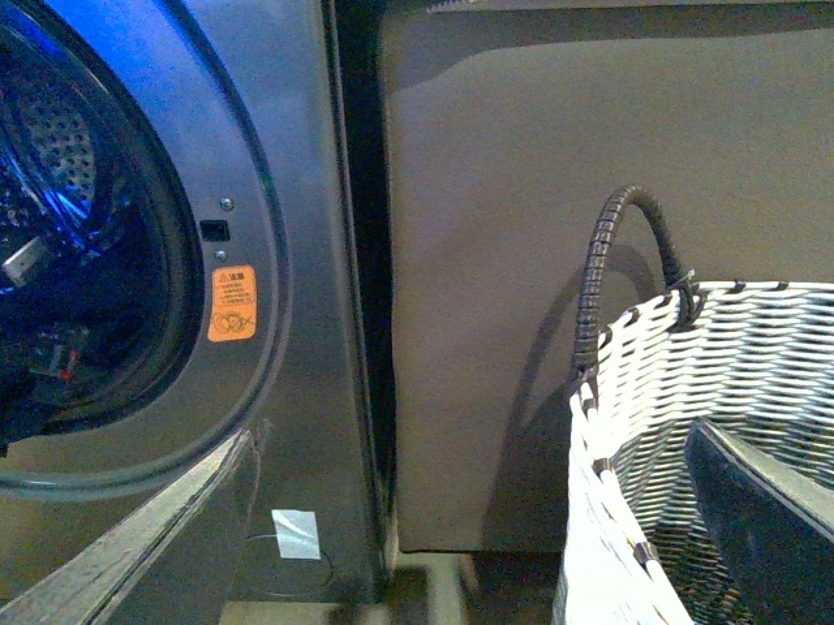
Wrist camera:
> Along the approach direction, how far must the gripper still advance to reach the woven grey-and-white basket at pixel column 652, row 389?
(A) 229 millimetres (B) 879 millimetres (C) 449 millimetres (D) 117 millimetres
A
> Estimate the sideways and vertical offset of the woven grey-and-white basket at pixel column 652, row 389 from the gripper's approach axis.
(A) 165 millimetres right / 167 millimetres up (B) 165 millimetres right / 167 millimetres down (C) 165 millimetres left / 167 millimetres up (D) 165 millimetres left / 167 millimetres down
B
